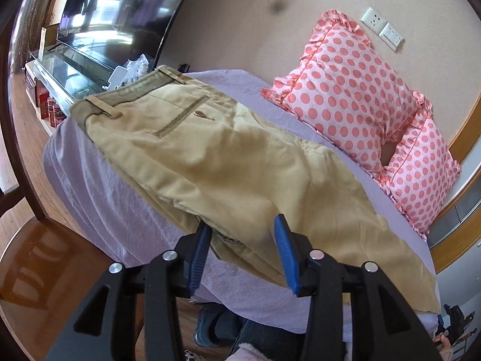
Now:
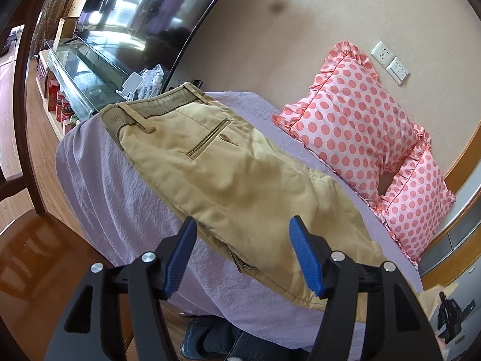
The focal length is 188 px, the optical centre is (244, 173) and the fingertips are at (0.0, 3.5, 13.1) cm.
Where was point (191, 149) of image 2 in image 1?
[160, 129]
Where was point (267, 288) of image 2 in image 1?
[256, 276]
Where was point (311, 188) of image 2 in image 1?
[302, 160]
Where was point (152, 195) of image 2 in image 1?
[125, 183]
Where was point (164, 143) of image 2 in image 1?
[131, 126]
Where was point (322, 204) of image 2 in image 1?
[316, 177]
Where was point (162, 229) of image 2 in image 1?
[143, 218]
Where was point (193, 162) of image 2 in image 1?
[159, 140]
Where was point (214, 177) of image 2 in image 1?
[184, 153]
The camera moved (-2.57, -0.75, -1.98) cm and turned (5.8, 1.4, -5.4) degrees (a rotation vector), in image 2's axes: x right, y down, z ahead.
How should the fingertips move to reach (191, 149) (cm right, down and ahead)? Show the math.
In image 1: (160, 129)
Lens distortion: too large to triangulate
Estimated depth ~ 18.0 cm
Right of the camera ~ -5.2 cm
Down from the camera ~ -2.4 cm
From the fingertips = (right, down, depth) - fingertips = (-5.2, -2.4, 18.0) - (0.0, 3.5, 13.1) = (-5.2, -5.9, 4.9) cm
Between the fingers? no
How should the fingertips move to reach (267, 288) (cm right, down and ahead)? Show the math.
In image 1: (256, 276)
Lens distortion: too large to triangulate
Estimated depth ~ 17.9 cm
Right of the camera ~ 2.6 cm
Down from the camera ~ 12.7 cm
From the fingertips = (right, down, depth) - fingertips = (2.6, 12.7, 17.9) - (0.0, 3.5, 13.1) = (2.6, 9.2, 4.8) cm
Between the fingers? no
